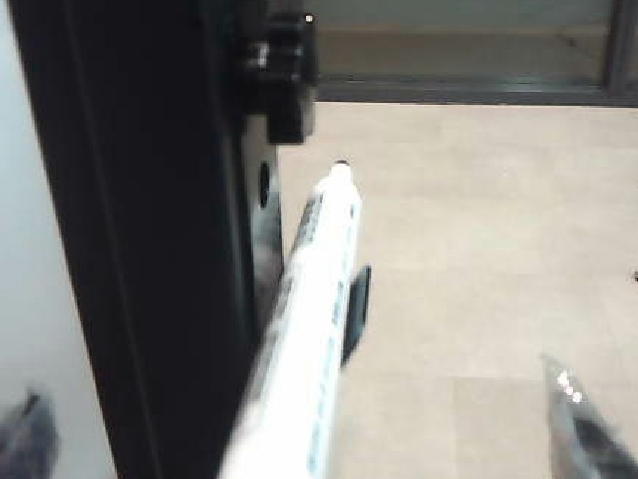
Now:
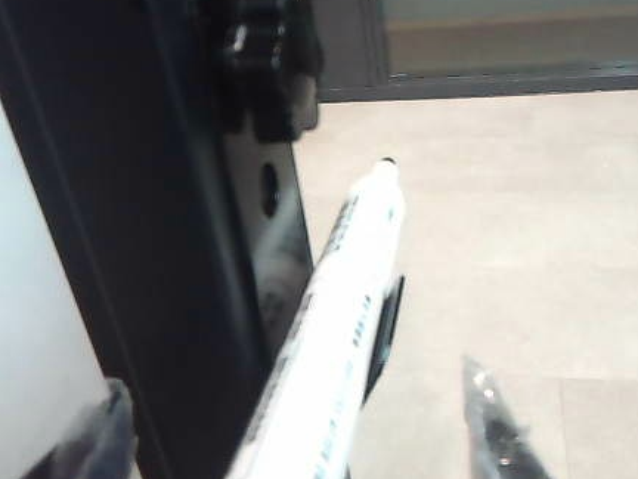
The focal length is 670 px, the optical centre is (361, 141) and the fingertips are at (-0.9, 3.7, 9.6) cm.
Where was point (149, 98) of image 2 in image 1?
[190, 101]
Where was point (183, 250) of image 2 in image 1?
[200, 233]
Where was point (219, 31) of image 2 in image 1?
[242, 46]
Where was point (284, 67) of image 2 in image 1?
[301, 82]
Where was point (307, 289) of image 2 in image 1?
[285, 274]
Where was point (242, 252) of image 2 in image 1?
[246, 237]
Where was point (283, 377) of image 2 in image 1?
[277, 348]
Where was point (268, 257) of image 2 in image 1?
[259, 244]
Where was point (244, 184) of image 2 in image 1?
[250, 178]
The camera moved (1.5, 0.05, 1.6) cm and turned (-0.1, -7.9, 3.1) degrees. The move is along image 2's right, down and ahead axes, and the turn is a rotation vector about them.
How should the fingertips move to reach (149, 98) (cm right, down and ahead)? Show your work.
Same point in image 1: (190, 101)
Lens distortion: small
Without the rotation = (190, 101) rotated by (0.1, 7.9, -3.1) degrees = (284, 107)
Disparity in x = 284 - 149 = 135 px
Pixels from centre = 284 - 361 = -77 px
Depth = (focal length * move right - pixels from centre * move ahead) / disparity = (670 * 1.5 - (-77) * 1.6) / 135 = (1005 - (-123.2)) / 135 = 1128.2 / 135 = 8.4 cm
Right of the camera = (x - centre x) * depth / focal length = (149 - 361) * 8.4 / 670 = -2.7 cm
Down from the camera = (y - centre y) * depth / focal length = (98 - 141) * 8.4 / 670 = -0.5 cm
From the fingertips = (right, down, depth) - fingertips = (-2.7, -0.5, 8.4) - (-0.9, 3.7, 9.6) = (-1.8, -4.2, -1.2) cm
Would the fingertips close on that exact spot? no
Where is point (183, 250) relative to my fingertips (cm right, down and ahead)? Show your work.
Same point in image 1: (200, 233)
Lens distortion: small
Without the rotation = (200, 233) rotated by (0.1, 7.9, -3.1) degrees = (300, 236)
Disparity in x = 300 - 183 = 117 px
Pixels from centre = 300 - 361 = -61 px
Depth = (focal length * move right - pixels from centre * move ahead) / disparity = (670 * 1.5 - (-61) * 1.6) / 117 = (1005 - (-97.6)) / 117 = 1102.6 / 117 = 9.4 cm
Right of the camera = (x - centre x) * depth / focal length = (183 - 361) * 9.4 / 670 = -2.5 cm
Down from the camera = (y - centre y) * depth / focal length = (250 - 141) * 9.4 / 670 = 1.5 cm
From the fingertips = (right, down, depth) - fingertips = (-2.5, 1.5, 9.4) - (-0.9, 3.7, 9.6) = (-1.6, -2.2, -0.2) cm
Would the fingertips close on that exact spot? no
